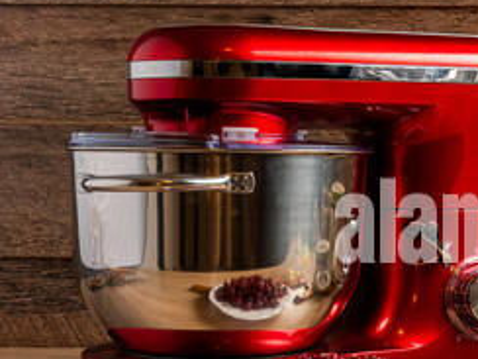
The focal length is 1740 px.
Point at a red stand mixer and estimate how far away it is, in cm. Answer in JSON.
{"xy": [285, 214], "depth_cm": 144.2}
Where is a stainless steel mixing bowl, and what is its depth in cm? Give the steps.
Position in the image: (210, 240)
Edges: (77, 228), (347, 244)
Size in pixels = sqrt((347 - 77)^2 + (244 - 228)^2) = 270 px
Physical size: about 22.2 cm
Depth = focal length * physical size / size in pixels = 1740 * 22.2 / 270 = 143.1 cm
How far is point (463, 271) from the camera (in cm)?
154.2
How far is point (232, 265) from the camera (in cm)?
142.9
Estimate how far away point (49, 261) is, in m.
1.888
